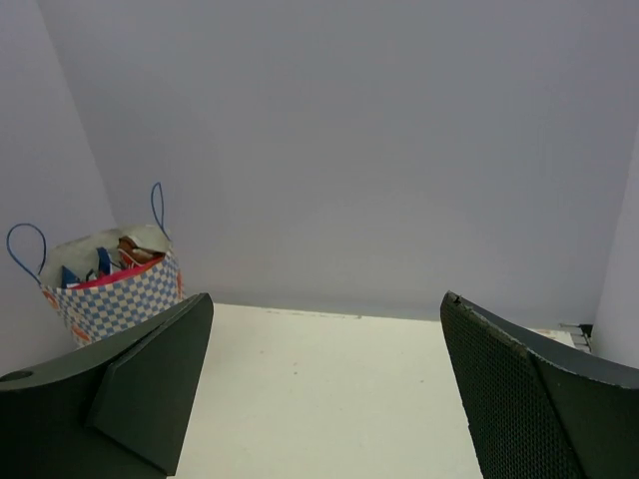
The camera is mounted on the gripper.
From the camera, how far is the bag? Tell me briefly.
I'd say 26.3 inches.
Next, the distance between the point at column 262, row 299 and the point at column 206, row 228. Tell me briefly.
I get 9.5 inches.
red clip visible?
No.
